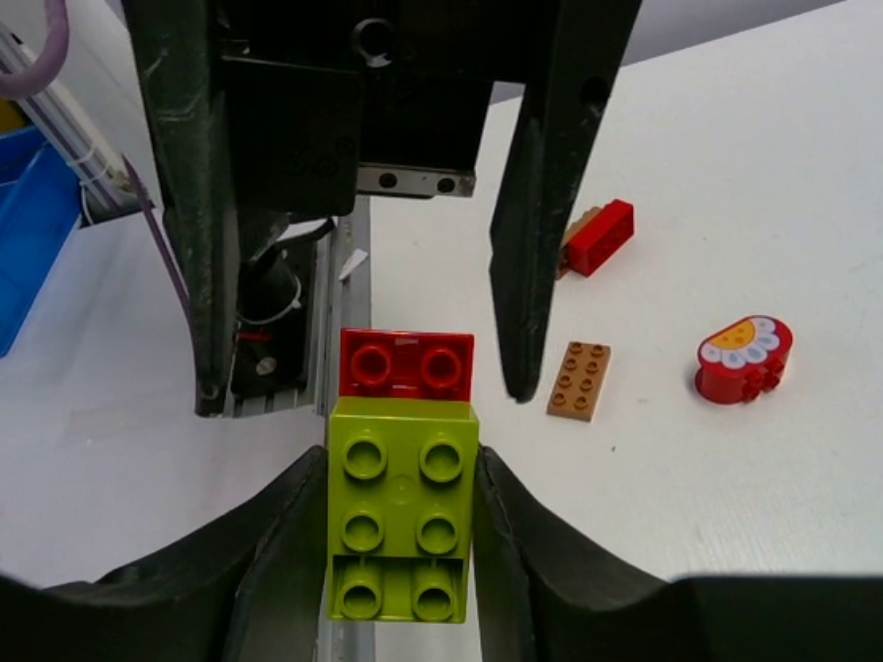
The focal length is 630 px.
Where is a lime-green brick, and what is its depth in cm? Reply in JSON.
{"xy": [403, 510], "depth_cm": 13.4}
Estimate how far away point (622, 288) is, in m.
0.51
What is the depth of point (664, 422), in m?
0.43
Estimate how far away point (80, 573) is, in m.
0.49
